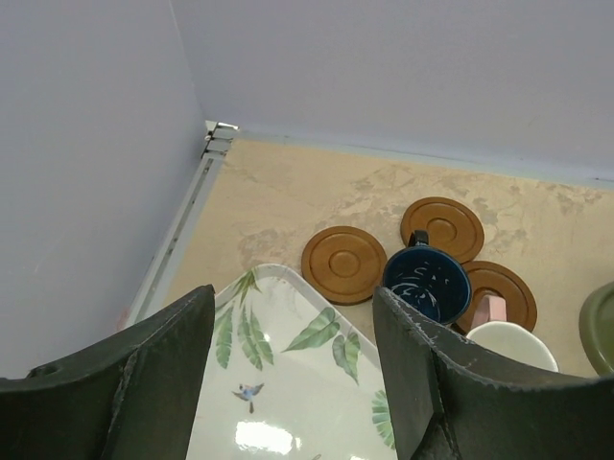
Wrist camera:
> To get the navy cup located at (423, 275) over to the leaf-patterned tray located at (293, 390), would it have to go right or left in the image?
left
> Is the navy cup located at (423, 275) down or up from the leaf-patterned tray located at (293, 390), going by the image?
up
